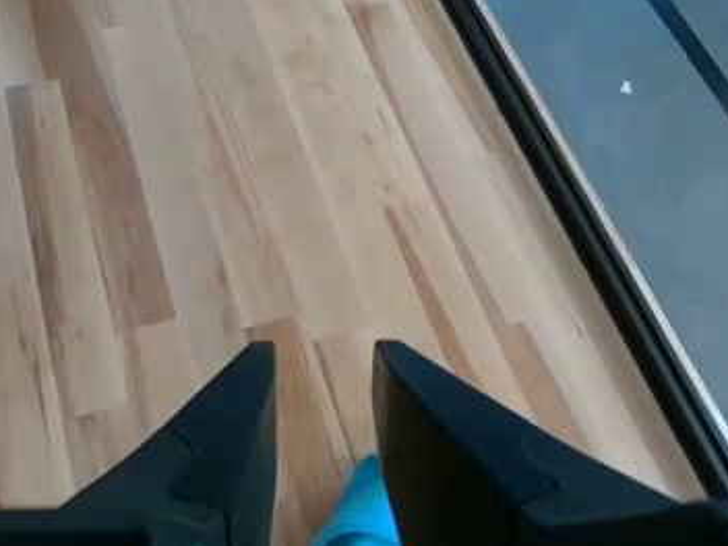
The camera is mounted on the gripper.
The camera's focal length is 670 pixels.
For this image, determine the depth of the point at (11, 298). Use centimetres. 44.0 cm
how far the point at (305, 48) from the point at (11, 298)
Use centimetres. 33.1 cm
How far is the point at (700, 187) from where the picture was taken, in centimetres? 184.6 cm
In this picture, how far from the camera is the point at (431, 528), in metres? 0.083 m
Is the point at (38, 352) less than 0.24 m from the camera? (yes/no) no
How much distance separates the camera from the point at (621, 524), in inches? 1.9 in
